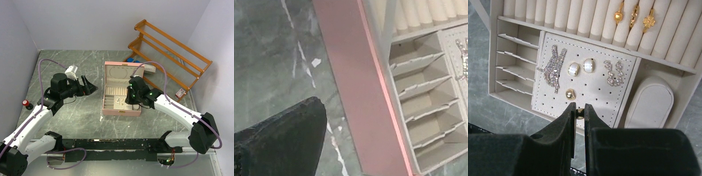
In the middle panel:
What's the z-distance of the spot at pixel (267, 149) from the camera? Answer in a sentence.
The estimated depth of the spot at pixel (267, 149) from the camera is 4.3 inches.
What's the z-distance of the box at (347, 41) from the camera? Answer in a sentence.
The estimated depth of the box at (347, 41) from the camera is 12.1 inches.
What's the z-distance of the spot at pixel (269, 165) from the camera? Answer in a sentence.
The estimated depth of the spot at pixel (269, 165) from the camera is 4.4 inches.
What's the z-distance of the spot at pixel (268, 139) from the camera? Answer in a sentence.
The estimated depth of the spot at pixel (268, 139) from the camera is 4.3 inches.
